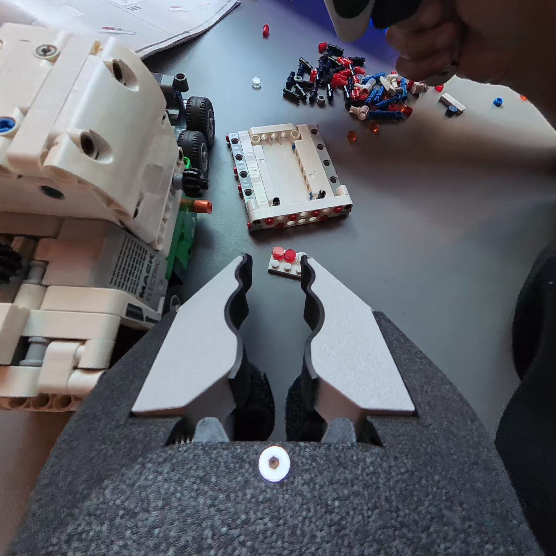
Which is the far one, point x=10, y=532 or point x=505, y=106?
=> Point x=505, y=106
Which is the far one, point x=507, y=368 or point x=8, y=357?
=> Point x=507, y=368
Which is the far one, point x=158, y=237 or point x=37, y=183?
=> Point x=158, y=237
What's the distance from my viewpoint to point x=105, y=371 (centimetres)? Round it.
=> 8 cm
